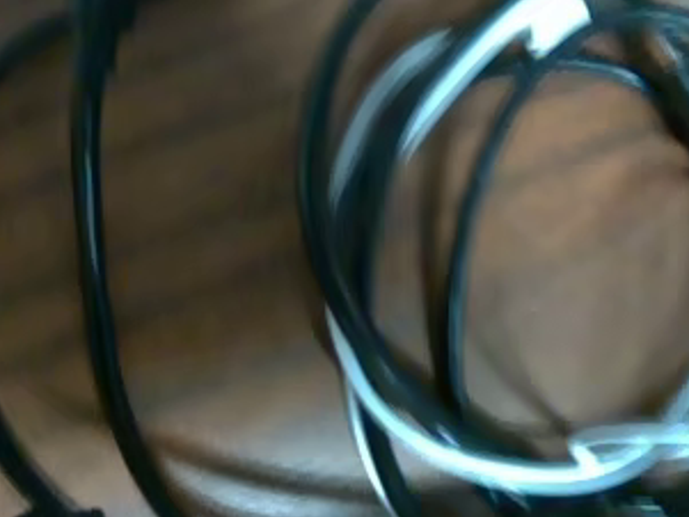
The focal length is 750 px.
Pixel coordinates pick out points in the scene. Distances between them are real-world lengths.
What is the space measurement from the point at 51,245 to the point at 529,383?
9.9 centimetres

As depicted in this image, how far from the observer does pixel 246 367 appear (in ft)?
0.474

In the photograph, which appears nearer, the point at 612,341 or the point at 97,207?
the point at 97,207

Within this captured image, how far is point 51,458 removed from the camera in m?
0.137

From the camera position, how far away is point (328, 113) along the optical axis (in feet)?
0.489

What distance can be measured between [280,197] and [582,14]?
0.247 ft

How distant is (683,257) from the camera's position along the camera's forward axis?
0.165 m

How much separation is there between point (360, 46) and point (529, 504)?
10.0 centimetres

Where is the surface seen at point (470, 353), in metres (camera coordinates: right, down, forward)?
(0.026, 0.020, 0.154)

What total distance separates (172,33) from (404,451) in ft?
0.306

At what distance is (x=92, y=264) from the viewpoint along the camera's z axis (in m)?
0.138

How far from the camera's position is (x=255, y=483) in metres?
0.144

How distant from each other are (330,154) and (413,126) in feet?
0.058

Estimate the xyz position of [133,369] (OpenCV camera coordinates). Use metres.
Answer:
(-0.039, 0.021, 0.140)

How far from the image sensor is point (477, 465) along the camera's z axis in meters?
0.144

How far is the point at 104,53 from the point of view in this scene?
139mm

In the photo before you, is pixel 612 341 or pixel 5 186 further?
pixel 612 341

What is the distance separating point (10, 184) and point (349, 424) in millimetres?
77

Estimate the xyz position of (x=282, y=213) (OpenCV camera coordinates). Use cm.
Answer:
(-1.2, -0.9, 14.7)

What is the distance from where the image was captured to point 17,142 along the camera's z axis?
138 mm
